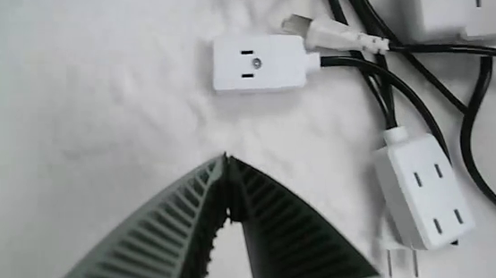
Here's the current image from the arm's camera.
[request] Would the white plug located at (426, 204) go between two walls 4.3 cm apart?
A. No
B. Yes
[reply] B
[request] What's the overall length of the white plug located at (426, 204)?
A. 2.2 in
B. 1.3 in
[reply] A
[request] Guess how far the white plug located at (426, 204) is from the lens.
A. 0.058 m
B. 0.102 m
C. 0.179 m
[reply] C
